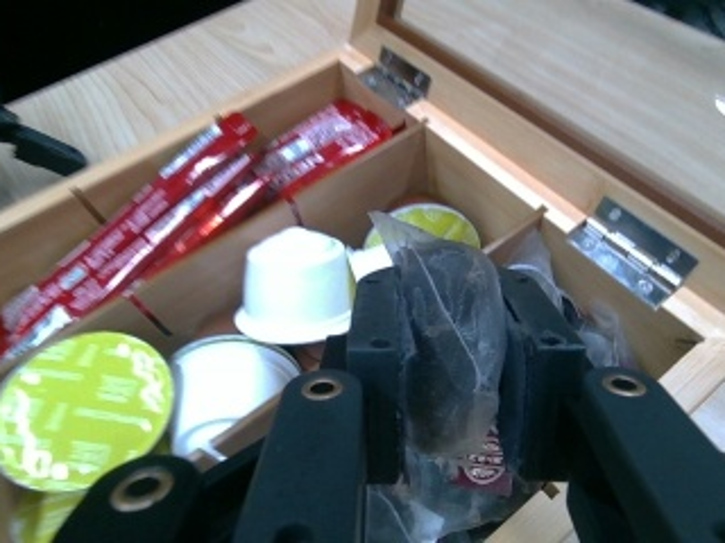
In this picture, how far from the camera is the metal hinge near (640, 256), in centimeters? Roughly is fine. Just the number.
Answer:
17
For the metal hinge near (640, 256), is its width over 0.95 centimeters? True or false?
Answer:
True.
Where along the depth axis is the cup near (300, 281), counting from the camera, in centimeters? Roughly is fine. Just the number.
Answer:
18
